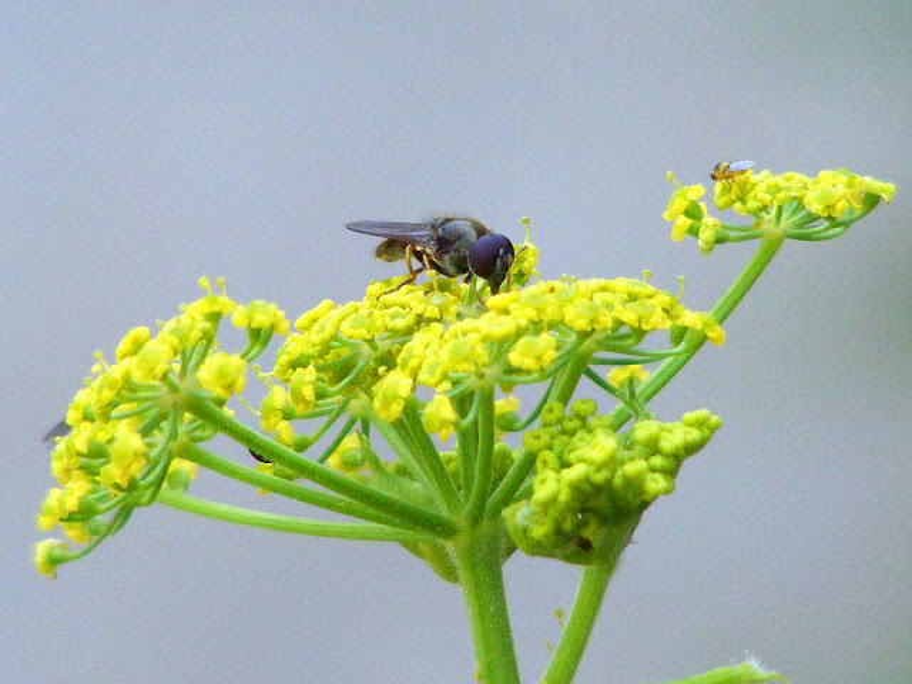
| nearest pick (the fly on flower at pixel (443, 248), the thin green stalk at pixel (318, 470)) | The thin green stalk |
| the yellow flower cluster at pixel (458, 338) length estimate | 1 inch |
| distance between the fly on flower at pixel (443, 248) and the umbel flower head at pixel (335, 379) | 1 inch |
